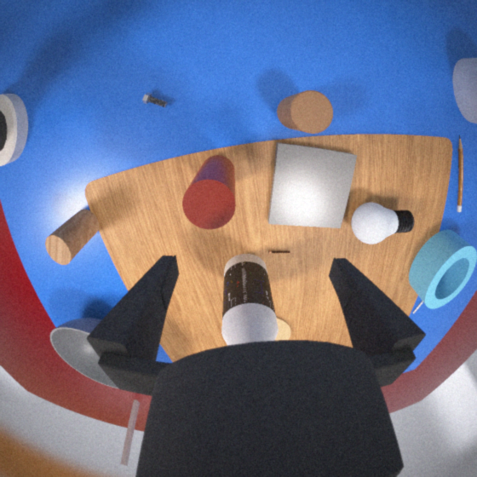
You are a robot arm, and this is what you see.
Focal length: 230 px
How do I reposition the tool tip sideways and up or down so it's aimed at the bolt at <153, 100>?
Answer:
Left by 8.5 cm, then up by 9.7 cm.
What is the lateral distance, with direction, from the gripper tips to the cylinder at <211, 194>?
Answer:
Left by 2.5 cm.
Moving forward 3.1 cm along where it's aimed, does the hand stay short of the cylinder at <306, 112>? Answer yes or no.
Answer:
Yes.
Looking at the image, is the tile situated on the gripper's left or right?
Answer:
Right.
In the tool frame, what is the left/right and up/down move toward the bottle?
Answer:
Left by 0.2 cm, then down by 6.4 cm.
